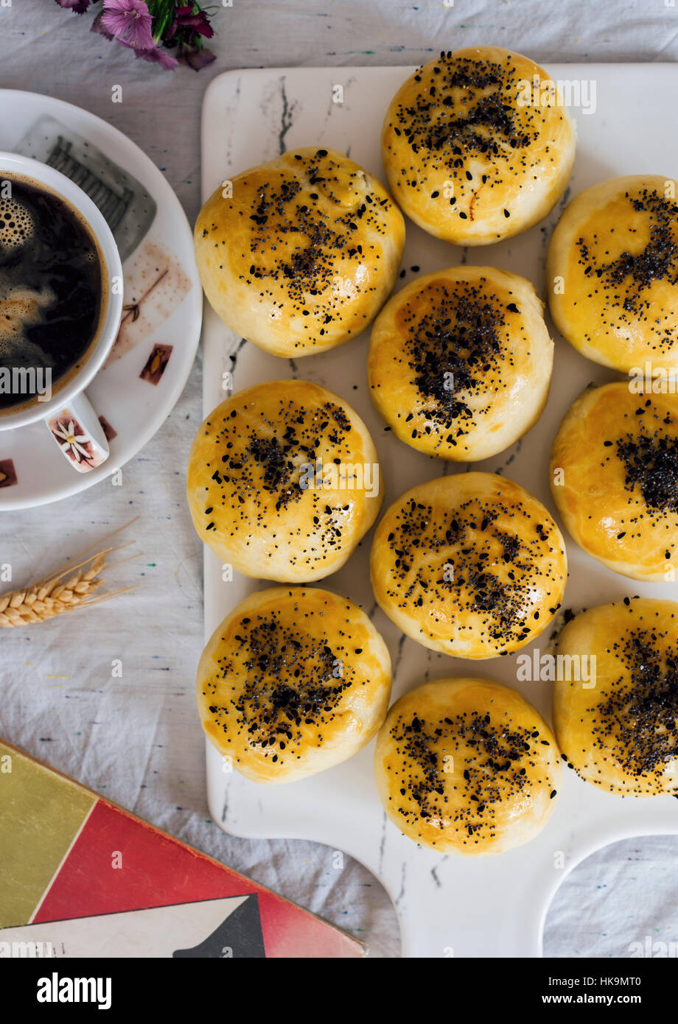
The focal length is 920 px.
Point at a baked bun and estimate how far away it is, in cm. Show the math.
Position in the image: (300, 251)
Edges: (216, 310), (386, 191)
Apparent size = √((386 - 216)² + (310 - 191)²) = 208 px
Real size ≈ 7.1 cm
Distance from the camera = focal length · real size / apparent size = 920 · 7.1 / 208 = 31.4 cm
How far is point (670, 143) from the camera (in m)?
0.346
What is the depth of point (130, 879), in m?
0.380
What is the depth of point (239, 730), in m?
0.319
